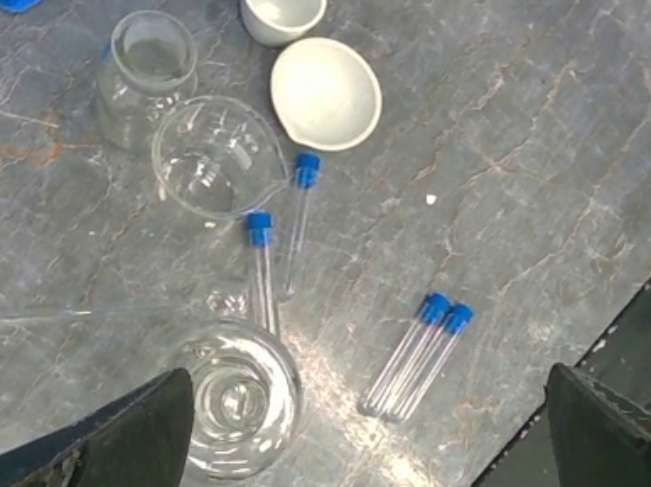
Who is nearer to the camera, the surface at <638, 300> or the surface at <312, 278>? -> surface at <312, 278>
Can you see whether the surface at <547, 361> or the surface at <81, 256> is farther from the camera? -> surface at <547, 361>
how far away is the surface at <535, 390> from the camera in this shot
In m, please. Digits only. -> 0.417
